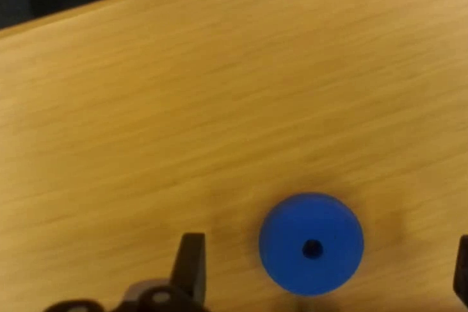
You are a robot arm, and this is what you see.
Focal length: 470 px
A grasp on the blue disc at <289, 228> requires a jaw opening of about 0.038 metres.
